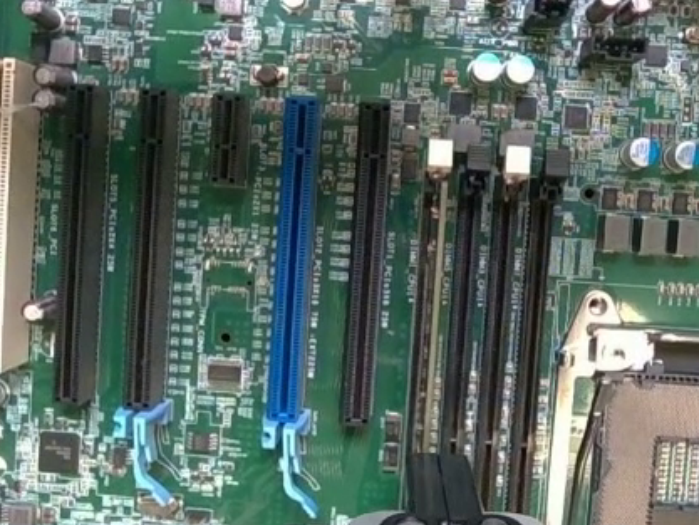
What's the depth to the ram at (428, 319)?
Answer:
Approximately 19.2 cm.
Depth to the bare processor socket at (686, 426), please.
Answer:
It's 19.0 cm away.
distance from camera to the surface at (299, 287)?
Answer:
Close to 18.6 cm.
